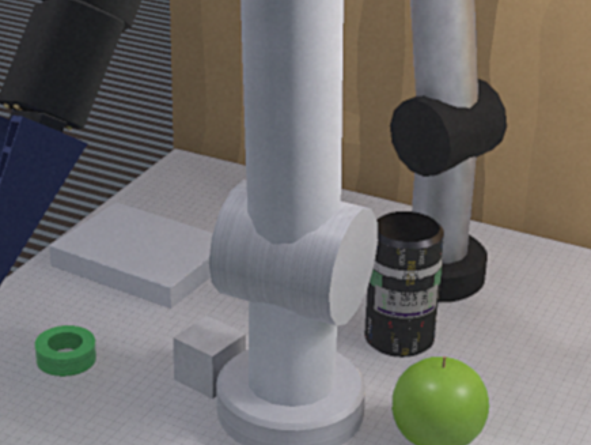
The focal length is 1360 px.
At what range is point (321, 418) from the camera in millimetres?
1112

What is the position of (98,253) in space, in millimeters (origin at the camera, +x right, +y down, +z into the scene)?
(-196, 31, 1354)

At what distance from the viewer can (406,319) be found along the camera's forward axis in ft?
4.025

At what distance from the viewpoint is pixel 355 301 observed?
1099mm

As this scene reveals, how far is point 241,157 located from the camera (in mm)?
1603

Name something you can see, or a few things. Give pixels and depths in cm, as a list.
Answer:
- block [205,354]: 117.2 cm
- can [404,285]: 120.9 cm

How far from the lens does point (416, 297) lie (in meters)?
1.217

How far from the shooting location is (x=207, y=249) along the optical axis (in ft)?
4.481

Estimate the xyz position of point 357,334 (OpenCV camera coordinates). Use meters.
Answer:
(0.059, 0.105, 1.284)

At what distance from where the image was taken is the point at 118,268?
4.362 ft

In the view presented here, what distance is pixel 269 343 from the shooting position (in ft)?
3.613
